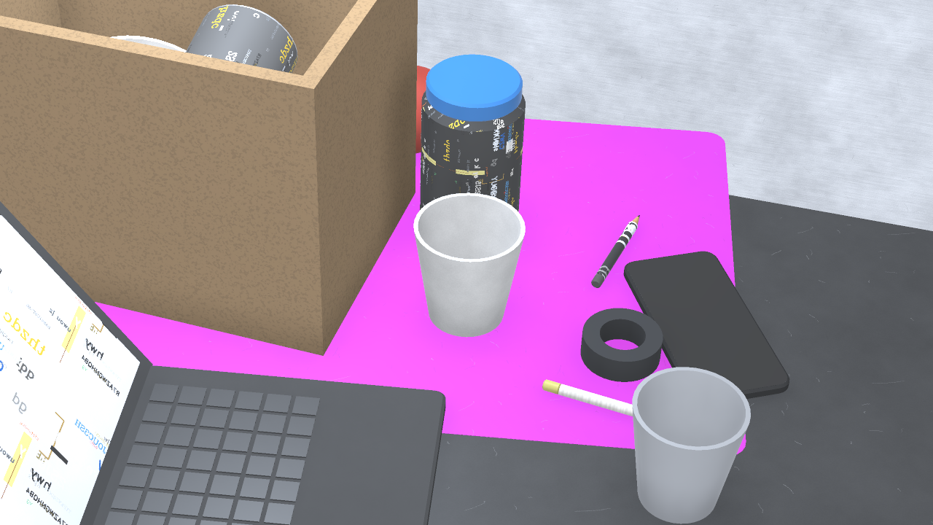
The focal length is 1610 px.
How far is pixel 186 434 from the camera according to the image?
103.6 centimetres

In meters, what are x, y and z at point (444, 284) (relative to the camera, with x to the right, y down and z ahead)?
(-0.015, 0.015, 1.102)

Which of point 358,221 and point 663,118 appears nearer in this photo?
point 358,221

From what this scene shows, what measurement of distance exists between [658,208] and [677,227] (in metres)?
0.03

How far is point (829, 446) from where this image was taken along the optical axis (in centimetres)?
106.4

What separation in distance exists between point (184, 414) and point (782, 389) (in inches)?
15.85

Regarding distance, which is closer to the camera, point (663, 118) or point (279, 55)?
point (279, 55)

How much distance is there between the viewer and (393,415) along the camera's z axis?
1057 mm

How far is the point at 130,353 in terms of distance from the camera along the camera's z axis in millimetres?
1071

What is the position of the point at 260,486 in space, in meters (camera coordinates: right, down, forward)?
(-0.128, 0.140, 1.004)

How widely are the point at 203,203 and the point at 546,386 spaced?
26.0 cm

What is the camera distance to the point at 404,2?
112.7 cm

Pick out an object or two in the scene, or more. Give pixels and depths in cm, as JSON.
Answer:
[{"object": "cup", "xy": [691, 421], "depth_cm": 102.3}, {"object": "phone", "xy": [705, 321], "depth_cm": 114.5}]

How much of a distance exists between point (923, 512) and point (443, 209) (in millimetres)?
381

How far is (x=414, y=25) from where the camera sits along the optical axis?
116.3cm

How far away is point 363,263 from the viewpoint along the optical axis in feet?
3.82

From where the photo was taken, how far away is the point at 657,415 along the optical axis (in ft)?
3.33
